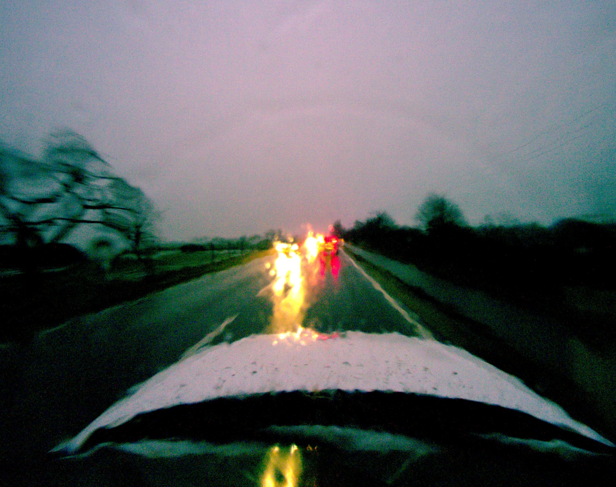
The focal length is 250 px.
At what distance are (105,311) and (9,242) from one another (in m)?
9.97

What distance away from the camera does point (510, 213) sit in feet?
30.3

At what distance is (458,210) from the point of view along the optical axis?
22454 millimetres

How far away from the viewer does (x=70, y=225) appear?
49.1 feet

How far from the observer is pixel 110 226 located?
16.3 metres

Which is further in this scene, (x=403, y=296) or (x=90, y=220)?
(x=90, y=220)

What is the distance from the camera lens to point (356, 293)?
22.2ft

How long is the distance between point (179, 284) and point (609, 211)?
1290 centimetres

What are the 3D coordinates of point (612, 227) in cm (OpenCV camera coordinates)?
(699, -35, 530)

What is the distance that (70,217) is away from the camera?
14863mm

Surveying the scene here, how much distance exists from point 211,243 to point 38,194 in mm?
9961

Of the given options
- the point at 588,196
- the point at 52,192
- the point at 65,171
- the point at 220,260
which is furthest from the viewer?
the point at 220,260

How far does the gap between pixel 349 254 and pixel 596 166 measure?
17.0m

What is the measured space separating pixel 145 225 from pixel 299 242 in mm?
22254

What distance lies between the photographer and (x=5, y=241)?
12.1 meters

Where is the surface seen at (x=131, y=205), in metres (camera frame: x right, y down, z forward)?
(-8.89, -1.94, 13.52)

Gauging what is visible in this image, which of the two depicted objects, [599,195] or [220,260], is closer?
[599,195]

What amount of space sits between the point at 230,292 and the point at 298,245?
18.4 metres

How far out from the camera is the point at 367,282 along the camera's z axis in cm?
826

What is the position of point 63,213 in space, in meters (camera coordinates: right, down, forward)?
(-13.37, -1.62, 14.95)

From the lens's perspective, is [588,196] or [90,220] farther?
[90,220]

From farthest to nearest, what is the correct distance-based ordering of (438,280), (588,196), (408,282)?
(438,280) → (408,282) → (588,196)

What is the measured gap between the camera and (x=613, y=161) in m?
5.08
